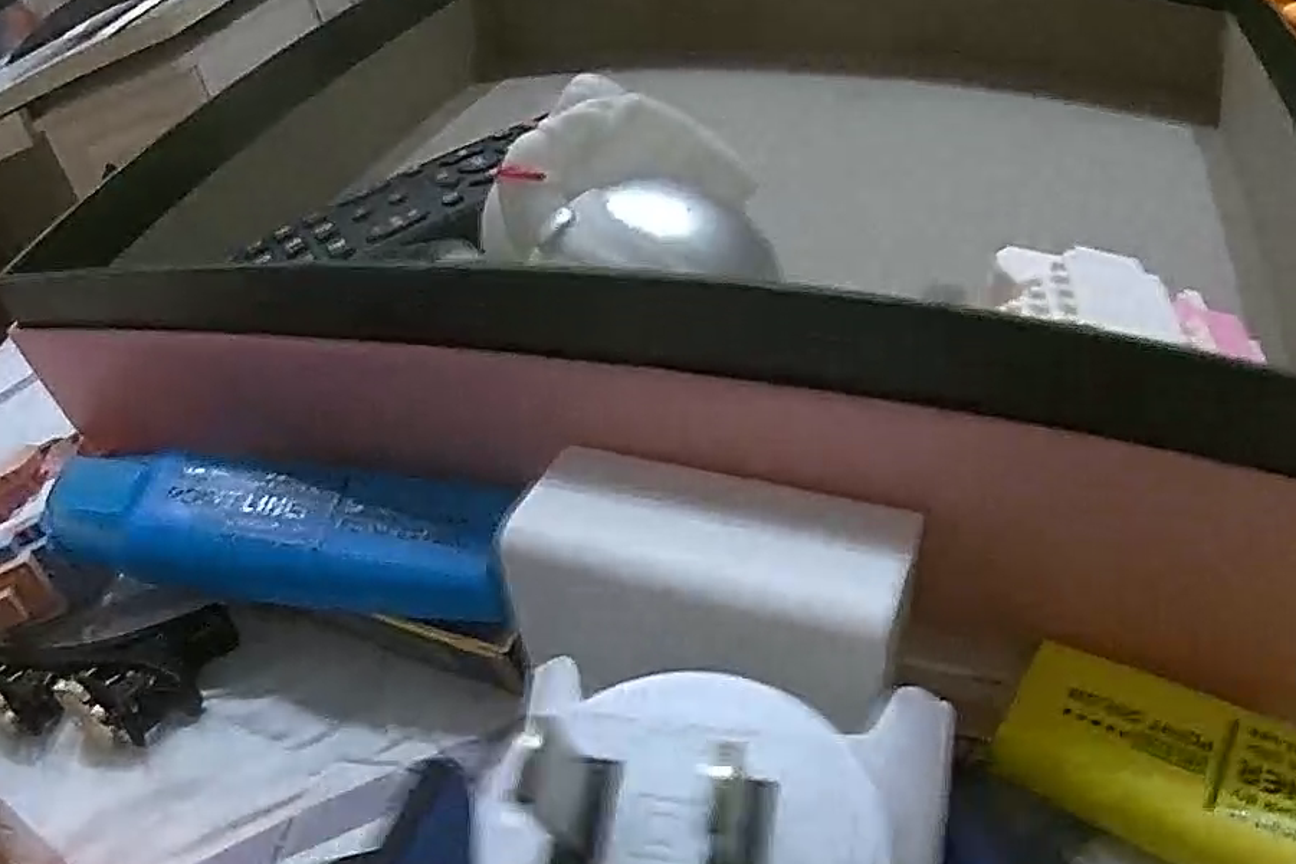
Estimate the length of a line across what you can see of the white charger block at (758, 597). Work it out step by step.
Real size ≈ 4.9 cm
Endpoints: (501, 551), (904, 623)
Size in the image = sqrt((904 - 501)^2 + (623 - 551)^2) = 409 px
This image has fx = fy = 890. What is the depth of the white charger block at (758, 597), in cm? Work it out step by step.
Depth = focal length * real size / size in the image = 890 * 4.9 / 409 = 10.7 cm
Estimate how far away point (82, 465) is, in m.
0.14
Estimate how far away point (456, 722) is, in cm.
13.3
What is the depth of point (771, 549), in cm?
10.2
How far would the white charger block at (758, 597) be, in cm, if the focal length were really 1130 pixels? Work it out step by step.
Depth = focal length * real size / size in the image = 1130 * 4.9 / 409 = 13.5 cm
